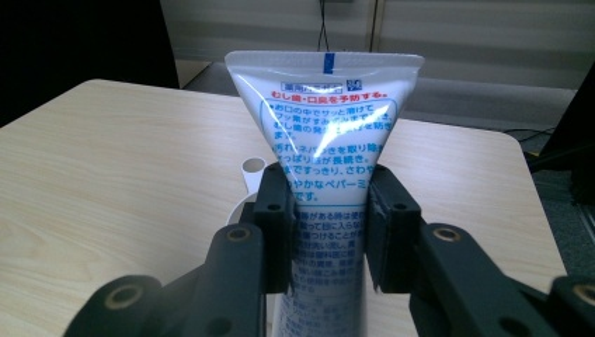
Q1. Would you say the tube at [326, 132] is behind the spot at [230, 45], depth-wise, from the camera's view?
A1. No

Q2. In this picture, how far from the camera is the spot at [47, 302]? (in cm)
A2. 28.5 cm

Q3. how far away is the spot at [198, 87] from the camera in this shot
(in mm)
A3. 1930 mm

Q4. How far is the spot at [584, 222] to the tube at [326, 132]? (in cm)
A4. 142.0 cm

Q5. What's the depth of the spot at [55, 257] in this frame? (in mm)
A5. 320 mm

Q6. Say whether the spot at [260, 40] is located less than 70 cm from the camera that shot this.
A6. No

